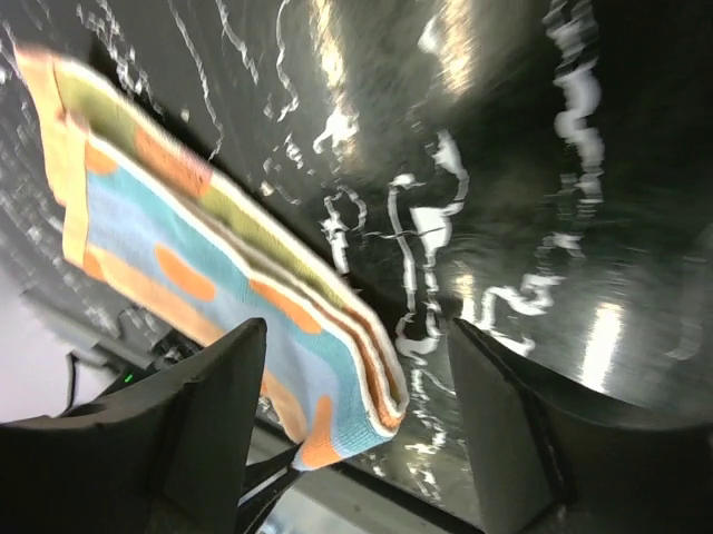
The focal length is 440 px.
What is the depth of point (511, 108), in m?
0.118
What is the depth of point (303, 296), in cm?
20.8
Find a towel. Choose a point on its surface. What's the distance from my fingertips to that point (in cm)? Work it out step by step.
Where the fingertips would meet: at (355, 328), depth ≈ 14.9 cm
Towel: at (159, 227), depth ≈ 23.3 cm
Ahead = object depth - fingertip depth = 23.3 - 14.9 = 8.4 cm
Right of the fingertips ≈ -10.6 cm
Down from the fingertips ≈ -4.3 cm
Total distance = sqrt(ahead^2 + right^2 + down^2) = sqrt(8.4^2 + (-10.6)^2 + (-4.3)^2) = 14.2 cm
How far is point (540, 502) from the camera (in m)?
0.075
